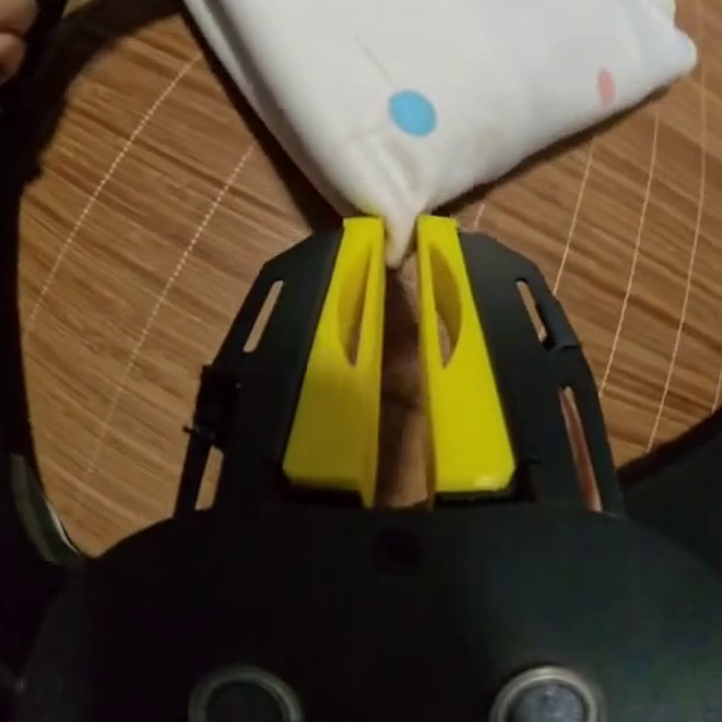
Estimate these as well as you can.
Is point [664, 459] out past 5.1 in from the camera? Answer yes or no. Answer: yes
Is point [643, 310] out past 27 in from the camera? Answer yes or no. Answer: no
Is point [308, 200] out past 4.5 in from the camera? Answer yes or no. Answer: yes
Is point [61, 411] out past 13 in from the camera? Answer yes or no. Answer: no
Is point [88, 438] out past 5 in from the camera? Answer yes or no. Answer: yes
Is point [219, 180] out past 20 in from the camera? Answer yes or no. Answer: no
